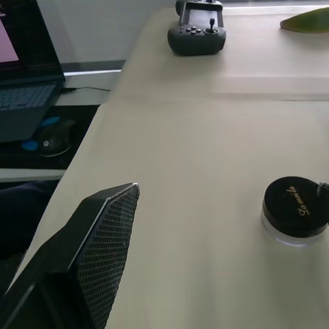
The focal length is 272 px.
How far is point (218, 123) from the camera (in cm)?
32.3
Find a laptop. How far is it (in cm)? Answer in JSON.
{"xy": [20, 96], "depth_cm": 67.3}
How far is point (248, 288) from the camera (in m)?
0.18
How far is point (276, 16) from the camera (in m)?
0.57
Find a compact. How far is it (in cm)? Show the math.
Location: (294, 209)
Endpoints: (283, 177), (300, 244)
Size in pixels = √((300 − 283)² + (244 − 177)²) = 69 px
Real size ≈ 5.3 cm
Depth = focal length × real size / size in pixels = 272 × 5.3 / 69 = 20.9 cm
